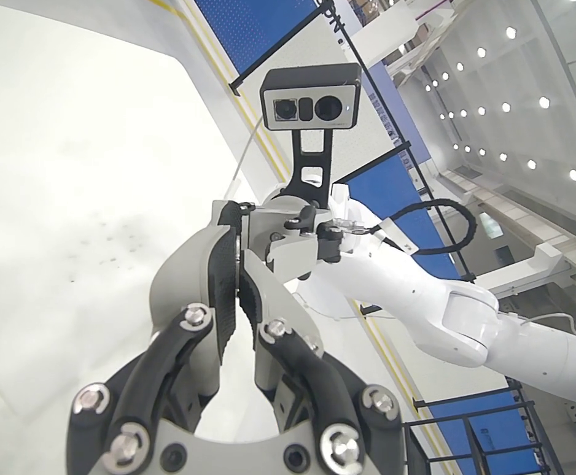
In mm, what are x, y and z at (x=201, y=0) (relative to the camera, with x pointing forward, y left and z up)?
(2693, 801, 2222)

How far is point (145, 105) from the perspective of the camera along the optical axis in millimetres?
454

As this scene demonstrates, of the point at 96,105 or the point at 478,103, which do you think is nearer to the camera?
the point at 96,105

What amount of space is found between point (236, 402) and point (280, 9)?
3151 millimetres

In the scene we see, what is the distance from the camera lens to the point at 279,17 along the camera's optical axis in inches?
104.25

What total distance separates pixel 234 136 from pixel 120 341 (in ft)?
8.191

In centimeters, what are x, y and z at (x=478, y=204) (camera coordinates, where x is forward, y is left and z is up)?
(734.1, -432.0, 73.6)

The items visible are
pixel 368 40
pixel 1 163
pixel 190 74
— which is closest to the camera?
pixel 1 163

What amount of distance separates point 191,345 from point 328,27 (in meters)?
3.121

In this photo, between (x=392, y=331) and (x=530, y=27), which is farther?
(x=530, y=27)

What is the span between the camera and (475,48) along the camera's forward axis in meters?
6.206

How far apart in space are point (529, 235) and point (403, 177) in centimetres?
469.2

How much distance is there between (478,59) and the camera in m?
6.274

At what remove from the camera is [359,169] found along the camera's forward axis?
9.632ft

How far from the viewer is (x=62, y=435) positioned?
19.1 cm

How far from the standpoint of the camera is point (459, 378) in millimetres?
3791

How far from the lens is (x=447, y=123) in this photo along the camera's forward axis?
7.459m

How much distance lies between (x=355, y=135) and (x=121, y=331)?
9.455 ft

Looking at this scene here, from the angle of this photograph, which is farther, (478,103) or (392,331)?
(478,103)

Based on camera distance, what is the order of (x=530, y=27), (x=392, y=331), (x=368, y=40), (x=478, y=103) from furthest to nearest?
(x=478, y=103) > (x=368, y=40) > (x=530, y=27) > (x=392, y=331)

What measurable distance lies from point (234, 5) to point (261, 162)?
1421 millimetres

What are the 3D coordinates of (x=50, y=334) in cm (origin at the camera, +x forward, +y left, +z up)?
(21.0, 19.8, -8.1)

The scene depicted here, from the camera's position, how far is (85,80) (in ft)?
1.163
